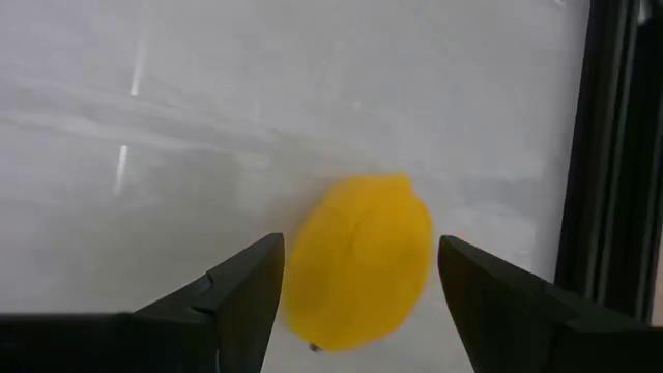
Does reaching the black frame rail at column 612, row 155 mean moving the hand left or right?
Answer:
right
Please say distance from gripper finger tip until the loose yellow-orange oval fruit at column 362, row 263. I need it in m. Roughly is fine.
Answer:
about 0.01 m
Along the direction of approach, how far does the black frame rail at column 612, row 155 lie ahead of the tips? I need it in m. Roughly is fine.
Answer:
about 0.12 m
